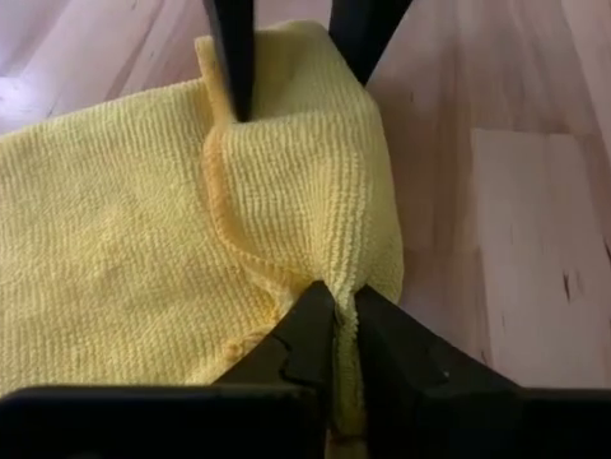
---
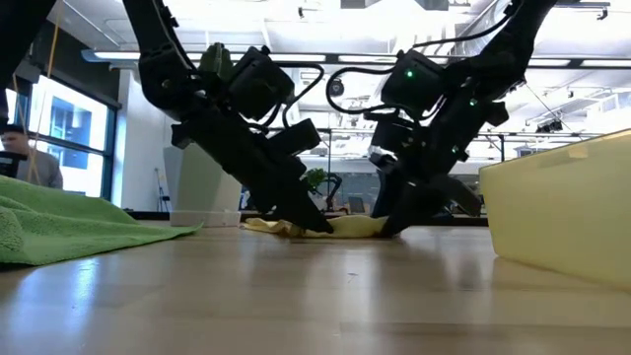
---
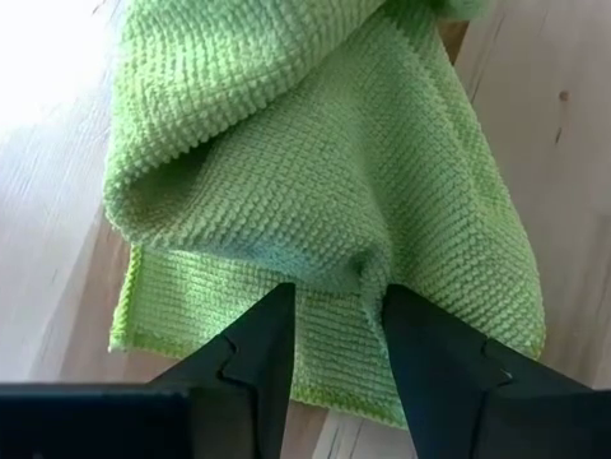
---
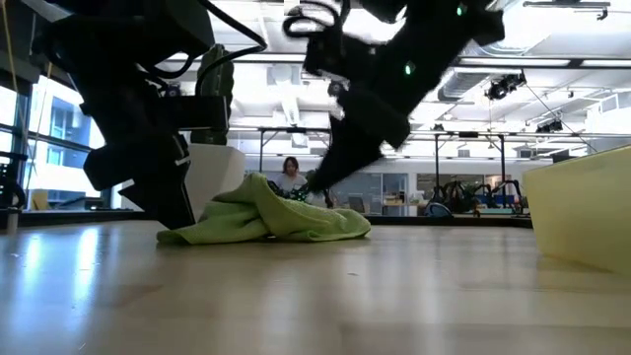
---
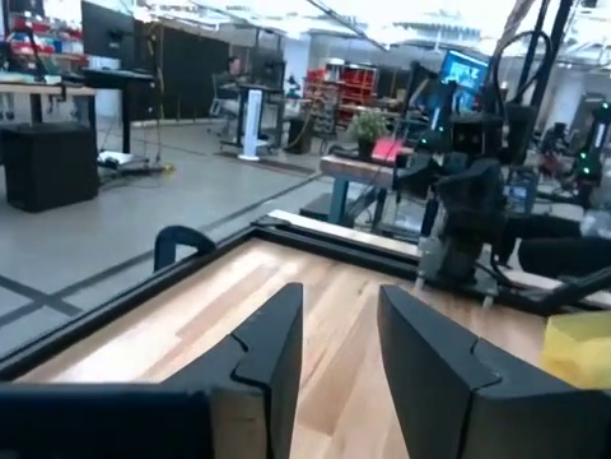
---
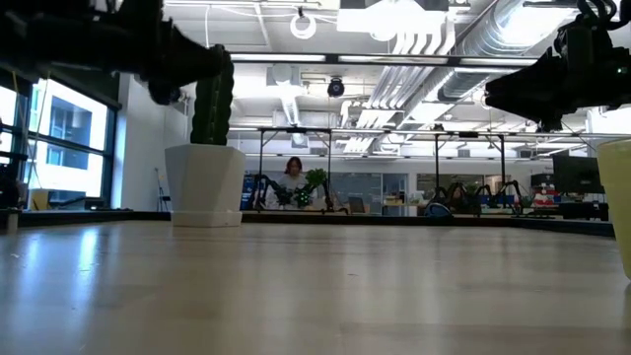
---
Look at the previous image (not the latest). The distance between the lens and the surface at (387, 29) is four thousand two hundred eighty-two millimetres.
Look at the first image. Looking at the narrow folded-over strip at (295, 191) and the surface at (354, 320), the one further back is the narrow folded-over strip at (295, 191).
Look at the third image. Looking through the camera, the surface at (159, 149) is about eighty-eight millimetres away.
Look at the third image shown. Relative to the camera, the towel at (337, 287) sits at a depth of one hundred millimetres.
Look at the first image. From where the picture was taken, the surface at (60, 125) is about one hundred thirty-two millimetres away.
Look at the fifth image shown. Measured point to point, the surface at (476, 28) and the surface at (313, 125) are one thousand eight hundred ninety-eight millimetres apart.
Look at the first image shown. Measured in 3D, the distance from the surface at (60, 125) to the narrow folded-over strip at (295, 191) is eighty millimetres.
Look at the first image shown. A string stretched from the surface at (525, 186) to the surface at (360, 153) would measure forty-nine millimetres.
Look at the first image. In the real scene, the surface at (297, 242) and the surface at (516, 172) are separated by sixty-nine millimetres, point to point.
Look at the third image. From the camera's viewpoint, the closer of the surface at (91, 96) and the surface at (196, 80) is the surface at (196, 80).
